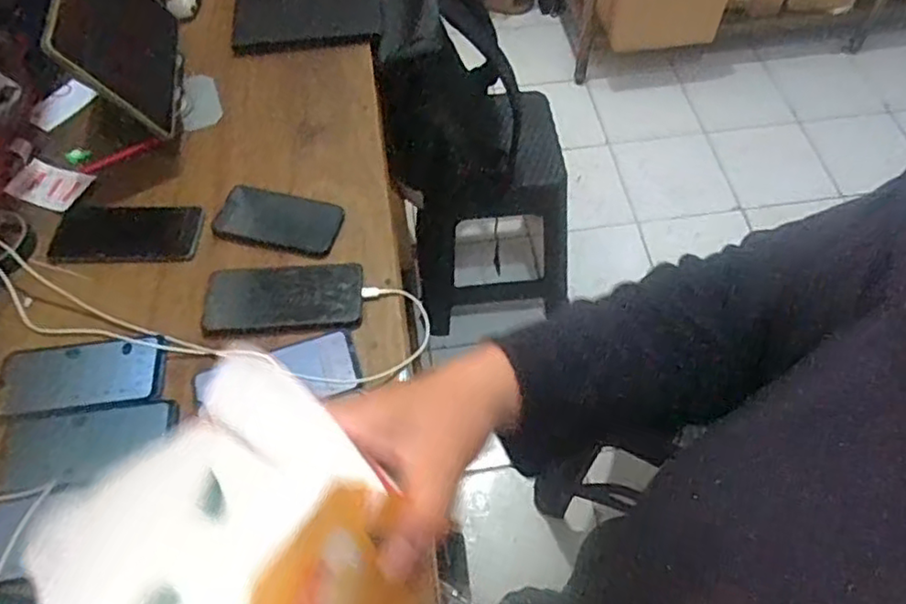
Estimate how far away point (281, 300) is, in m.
0.725
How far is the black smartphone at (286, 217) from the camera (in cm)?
78.9
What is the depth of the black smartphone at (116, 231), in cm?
77.6
